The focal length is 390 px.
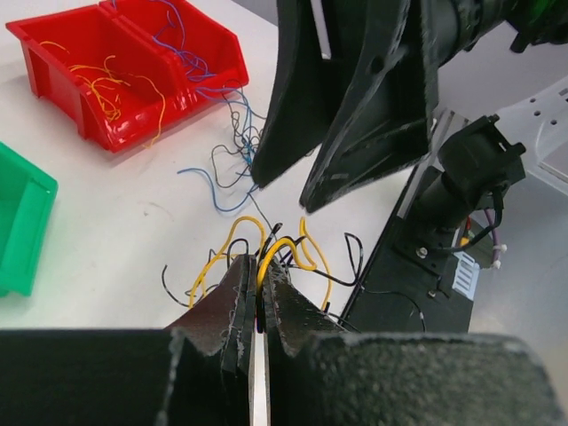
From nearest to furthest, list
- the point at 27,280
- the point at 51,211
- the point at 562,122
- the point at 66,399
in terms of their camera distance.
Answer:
the point at 66,399 < the point at 27,280 < the point at 51,211 < the point at 562,122

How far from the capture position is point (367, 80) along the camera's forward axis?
7.63 inches

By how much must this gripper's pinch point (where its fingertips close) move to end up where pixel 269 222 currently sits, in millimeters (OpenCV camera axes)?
(-9, -9, 309)

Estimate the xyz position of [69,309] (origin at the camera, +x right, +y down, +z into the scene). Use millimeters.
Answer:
(-191, 86, 330)

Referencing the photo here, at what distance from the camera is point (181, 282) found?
0.378 metres

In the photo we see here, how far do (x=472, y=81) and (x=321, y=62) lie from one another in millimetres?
575

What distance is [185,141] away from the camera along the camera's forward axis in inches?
19.44

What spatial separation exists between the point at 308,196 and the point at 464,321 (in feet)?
1.132

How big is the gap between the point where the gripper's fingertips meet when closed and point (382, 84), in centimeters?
12.3

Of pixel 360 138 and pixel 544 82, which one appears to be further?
pixel 544 82

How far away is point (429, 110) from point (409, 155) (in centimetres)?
2.7

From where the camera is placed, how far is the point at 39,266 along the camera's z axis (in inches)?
13.52

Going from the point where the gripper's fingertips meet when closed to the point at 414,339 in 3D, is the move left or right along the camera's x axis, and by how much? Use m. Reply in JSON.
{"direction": "right", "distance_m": 0.021}

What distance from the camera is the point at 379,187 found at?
0.558 m

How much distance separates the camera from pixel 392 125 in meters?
0.216

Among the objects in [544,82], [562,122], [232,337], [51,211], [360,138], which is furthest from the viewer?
[544,82]

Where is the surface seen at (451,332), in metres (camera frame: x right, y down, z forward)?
(0.189, 0.136, 0.444)

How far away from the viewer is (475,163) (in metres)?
0.447

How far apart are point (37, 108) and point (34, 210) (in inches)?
7.41

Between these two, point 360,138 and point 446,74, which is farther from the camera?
point 446,74

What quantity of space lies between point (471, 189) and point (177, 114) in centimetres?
36.5

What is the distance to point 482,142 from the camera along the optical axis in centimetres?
45.0

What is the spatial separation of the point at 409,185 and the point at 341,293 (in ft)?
0.771

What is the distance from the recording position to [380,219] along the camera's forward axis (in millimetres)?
520

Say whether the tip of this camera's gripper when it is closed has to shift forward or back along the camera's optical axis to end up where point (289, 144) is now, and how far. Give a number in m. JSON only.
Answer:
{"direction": "forward", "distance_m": 0.108}

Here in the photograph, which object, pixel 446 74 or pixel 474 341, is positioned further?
pixel 446 74

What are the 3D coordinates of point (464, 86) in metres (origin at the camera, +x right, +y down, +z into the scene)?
(0.329, -0.231, 0.720)
